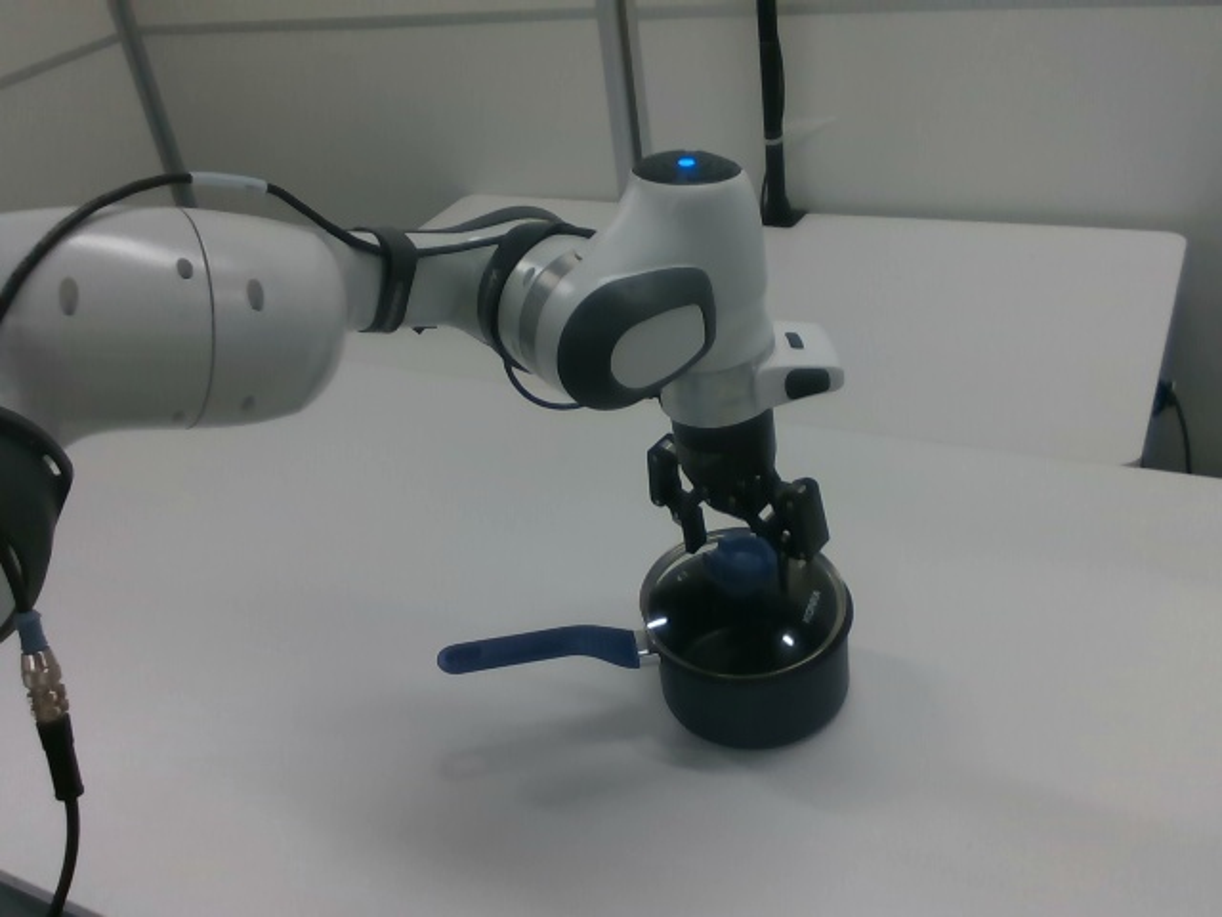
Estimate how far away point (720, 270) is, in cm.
72.8
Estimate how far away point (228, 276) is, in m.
0.546
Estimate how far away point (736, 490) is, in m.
0.862
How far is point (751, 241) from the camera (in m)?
0.734
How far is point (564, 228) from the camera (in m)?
0.762
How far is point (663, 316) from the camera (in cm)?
69.7
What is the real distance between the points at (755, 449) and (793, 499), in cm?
4.5
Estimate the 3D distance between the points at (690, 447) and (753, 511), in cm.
7.5
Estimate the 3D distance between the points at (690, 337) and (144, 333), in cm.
32.4
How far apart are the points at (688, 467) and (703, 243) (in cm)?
19.0
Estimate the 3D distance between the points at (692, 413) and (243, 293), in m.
0.342
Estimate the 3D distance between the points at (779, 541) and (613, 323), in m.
0.261
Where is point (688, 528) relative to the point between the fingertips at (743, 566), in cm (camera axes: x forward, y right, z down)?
0.2, -4.4, -3.1
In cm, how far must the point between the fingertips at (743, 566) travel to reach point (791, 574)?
5.4
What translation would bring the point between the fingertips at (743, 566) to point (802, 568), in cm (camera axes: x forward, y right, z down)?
-4.5, 4.0, -0.3
